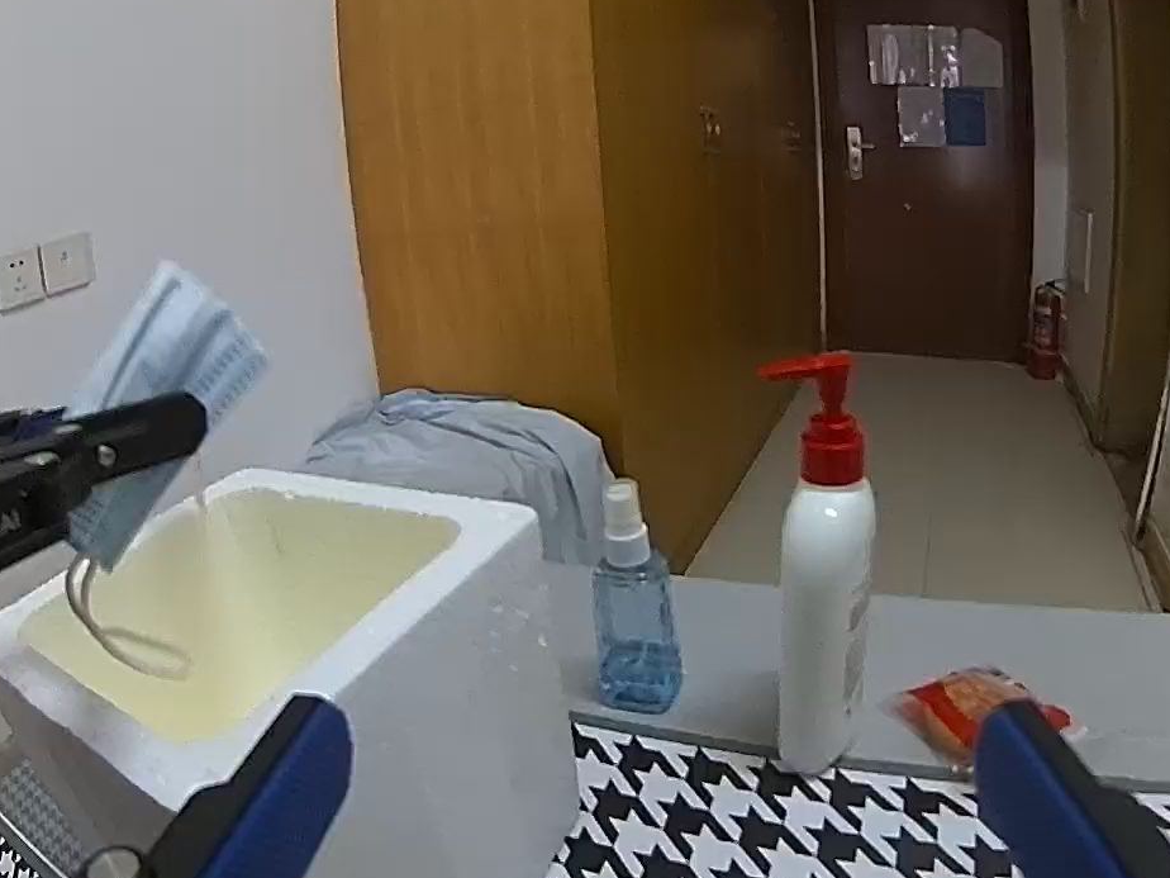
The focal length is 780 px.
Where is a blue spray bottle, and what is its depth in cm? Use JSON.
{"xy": [635, 601], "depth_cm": 38.9}
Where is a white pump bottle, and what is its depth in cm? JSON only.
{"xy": [832, 515], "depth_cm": 31.3}
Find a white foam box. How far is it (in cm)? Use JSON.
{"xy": [403, 606], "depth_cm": 22.5}
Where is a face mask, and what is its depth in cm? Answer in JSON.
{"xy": [177, 343], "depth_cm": 18.7}
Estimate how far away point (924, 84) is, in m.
3.10
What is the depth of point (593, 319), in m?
1.42
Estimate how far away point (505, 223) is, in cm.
139.5
